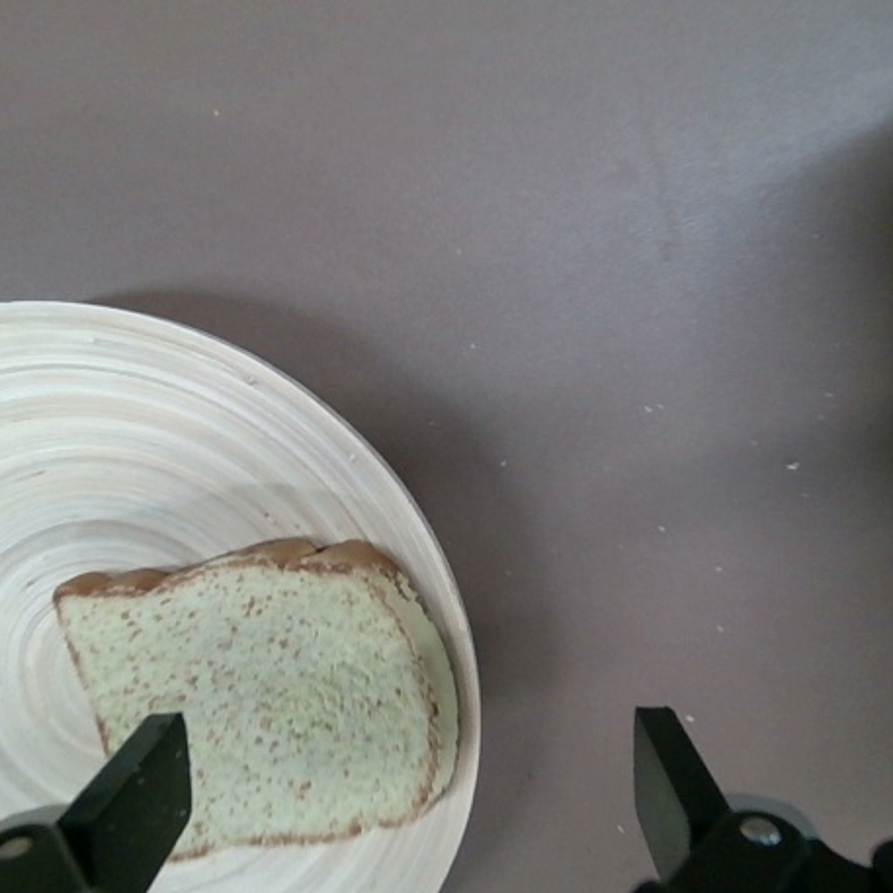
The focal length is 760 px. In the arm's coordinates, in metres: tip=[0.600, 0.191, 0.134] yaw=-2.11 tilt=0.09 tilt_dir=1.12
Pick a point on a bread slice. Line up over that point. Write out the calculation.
Bread slice: at (297, 659)
Spot straight below the gripper: (453, 587)
Gap right in the picture ≈ -0.056 m
Gap up in the picture ≈ -0.028 m
Picture right, in the arm's axes = (cos(yaw), sin(yaw)) = (cos(-2.11), sin(-2.11)) = (-0.513, -0.858)
Picture up, in the arm's axes = (-sin(yaw), cos(yaw)) = (0.858, -0.513)
Move = gap right · picture right + gap up · picture up = -0.056 · (-0.513, -0.858) + (-0.028) · (0.858, -0.513) = (0.005, 0.062) m
New position = tip + move = (0.600, 0.191) + (0.005, 0.062) = (0.605, 0.253) m
Length of the move = √(0.005² + 0.062²) = 0.062 m
Lined up already (within 0.02 m)? 0.062 ≥ 0.02, so no
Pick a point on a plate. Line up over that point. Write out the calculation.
Plate: at (24, 446)
Spot straight below the gripper: (453, 587)
Gap right in the picture ≈ -0.165 m
Gap up in the picture ≈ 0.047 m
Picture right, in the arm's axes = (cos(yaw), sin(yaw)) = (cos(-2.11), sin(-2.11)) = (-0.513, -0.858)
Picture up, in the arm's axes = (-sin(yaw), cos(yaw)) = (0.858, -0.513)
Move = gap right · picture right + gap up · picture up = -0.165 · (-0.513, -0.858) + 0.047 · (0.858, -0.513) = (0.125, 0.117) m
New position = tip + move = (0.600, 0.191) + (0.125, 0.117) = (0.725, 0.308) m
Length of the move = √(0.125² + 0.117²) = 0.171 m
Lined up already (within 0.02 m)? 0.171 ≥ 0.02, so no
